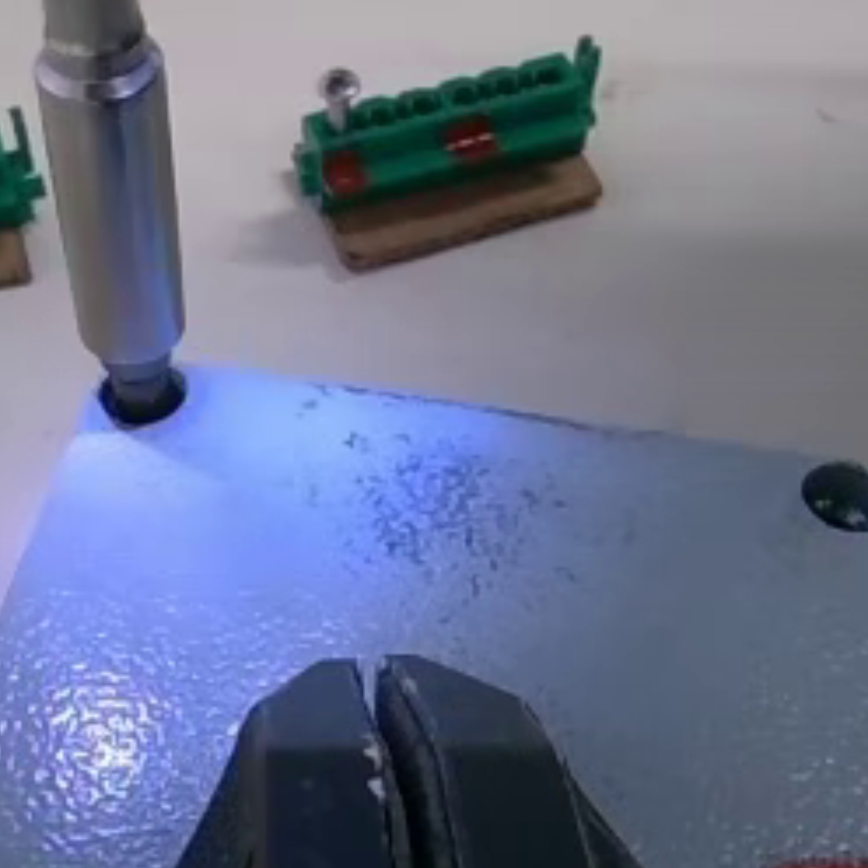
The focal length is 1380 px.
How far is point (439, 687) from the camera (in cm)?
9.5
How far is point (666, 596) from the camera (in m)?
0.112
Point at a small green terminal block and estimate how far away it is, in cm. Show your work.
Location: (505, 117)
Edge pixels: (295, 147), (594, 108)
Span in the image = sqrt((594 - 295)^2 + (147 - 108)^2) = 302 px
Physical span ≈ 4.6 cm
Distance = focal length * physical span / span in the image = 1380 * 4.6 / 302 = 21.0 cm
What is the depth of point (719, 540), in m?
0.115
